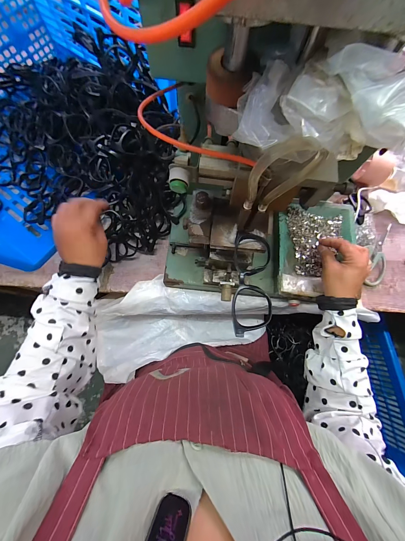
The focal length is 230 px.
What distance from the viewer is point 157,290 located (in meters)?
0.47

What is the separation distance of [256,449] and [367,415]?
0.23m

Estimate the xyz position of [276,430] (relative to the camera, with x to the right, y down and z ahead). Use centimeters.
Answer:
(7.7, 16.7, 24.4)

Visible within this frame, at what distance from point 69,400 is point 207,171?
0.34 m

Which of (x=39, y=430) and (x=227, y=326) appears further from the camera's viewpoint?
(x=227, y=326)

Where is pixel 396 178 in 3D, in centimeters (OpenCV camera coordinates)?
(47.0, -22.4, 56.9)

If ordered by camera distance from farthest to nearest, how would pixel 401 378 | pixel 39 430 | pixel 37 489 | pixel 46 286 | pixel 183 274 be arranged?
pixel 401 378 > pixel 183 274 > pixel 46 286 > pixel 39 430 > pixel 37 489

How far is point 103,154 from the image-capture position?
444 mm

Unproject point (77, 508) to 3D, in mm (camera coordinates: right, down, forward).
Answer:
(-92, 175, 173)

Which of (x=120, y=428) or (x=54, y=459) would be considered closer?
(x=54, y=459)

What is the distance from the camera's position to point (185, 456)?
208 millimetres

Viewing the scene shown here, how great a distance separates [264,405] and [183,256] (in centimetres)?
28.4

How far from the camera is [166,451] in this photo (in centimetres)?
20.6

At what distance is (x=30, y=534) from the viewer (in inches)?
6.09

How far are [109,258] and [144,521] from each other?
0.41m

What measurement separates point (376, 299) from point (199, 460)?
480 millimetres

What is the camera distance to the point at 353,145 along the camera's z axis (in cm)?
14.3

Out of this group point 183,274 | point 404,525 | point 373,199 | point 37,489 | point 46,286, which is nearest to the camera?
point 37,489

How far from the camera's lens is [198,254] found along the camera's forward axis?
460mm

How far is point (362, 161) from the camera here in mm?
365

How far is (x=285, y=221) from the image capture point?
1.503ft

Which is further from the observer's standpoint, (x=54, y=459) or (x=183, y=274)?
(x=183, y=274)
